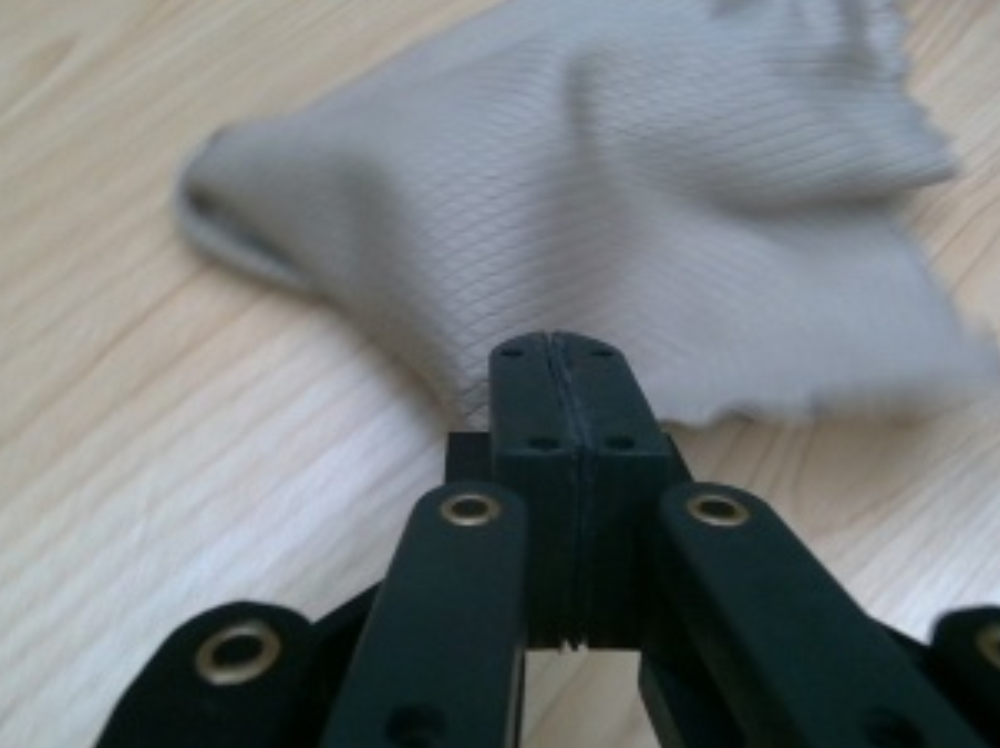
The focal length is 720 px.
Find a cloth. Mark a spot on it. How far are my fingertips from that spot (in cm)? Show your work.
Where the fingertips would meet: pixel (540, 401), depth ≈ 11.4 cm
Cloth: pixel (616, 171), depth ≈ 14.5 cm
Ahead = object depth − fingertip depth = 14.5 − 11.4 = 3.1 cm
Right of the fingertips ≈ 1.8 cm
Down from the fingertips ≈ -4.4 cm
Straight-line distance = √(ahead² + right² + down²) = √(3.1² + 1.8² + (-4.4)²) = 5.7 cm
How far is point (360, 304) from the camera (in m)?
0.143
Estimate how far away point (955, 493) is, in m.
0.132
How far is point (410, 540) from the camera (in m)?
0.068
